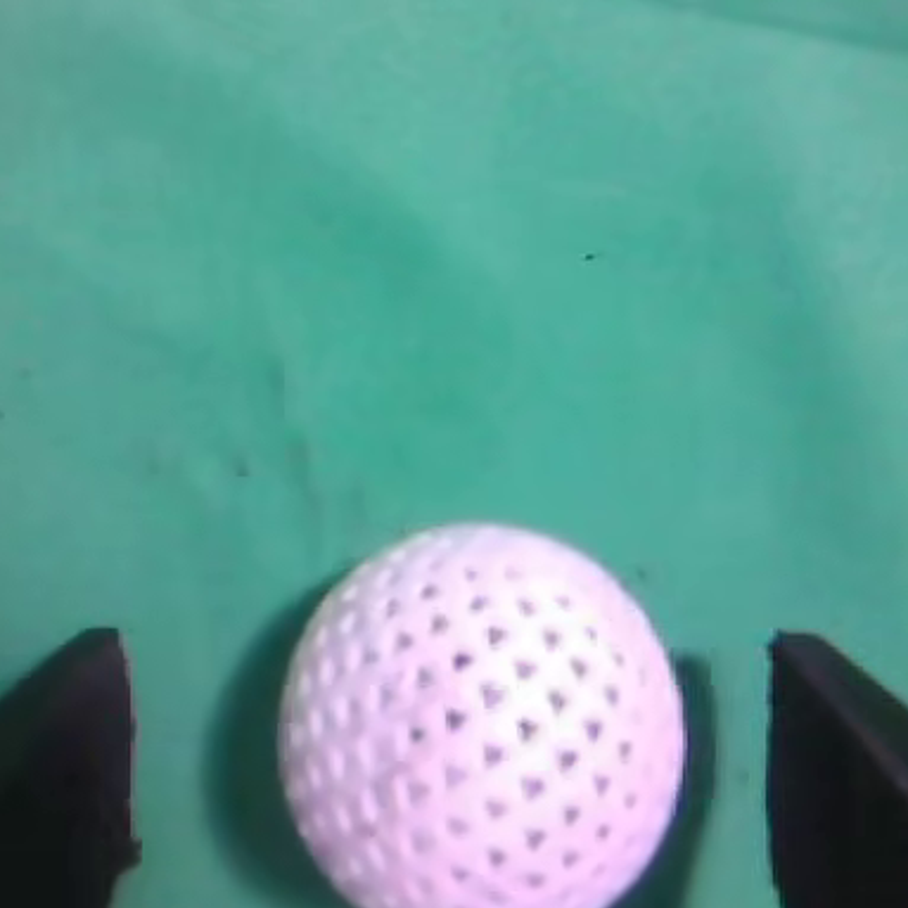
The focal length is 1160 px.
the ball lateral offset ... 0.4 centimetres to the right
